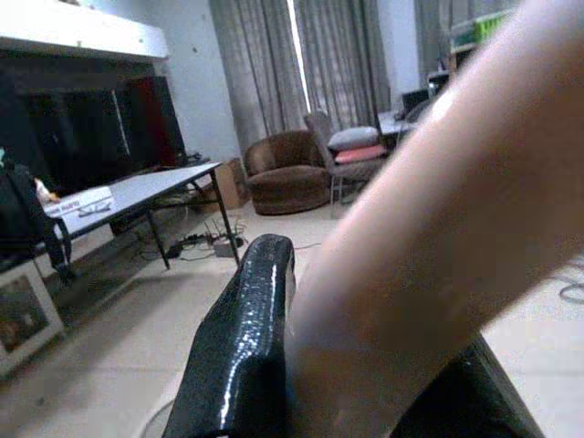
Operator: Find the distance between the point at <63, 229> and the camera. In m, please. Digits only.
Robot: 1.159
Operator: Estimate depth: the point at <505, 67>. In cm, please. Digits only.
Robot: 6.1
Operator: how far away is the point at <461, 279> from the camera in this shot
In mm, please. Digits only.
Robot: 65
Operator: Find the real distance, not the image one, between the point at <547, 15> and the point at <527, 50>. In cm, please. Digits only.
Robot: 0.6
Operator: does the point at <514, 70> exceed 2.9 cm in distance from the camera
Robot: yes
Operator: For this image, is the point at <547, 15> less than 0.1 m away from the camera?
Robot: yes
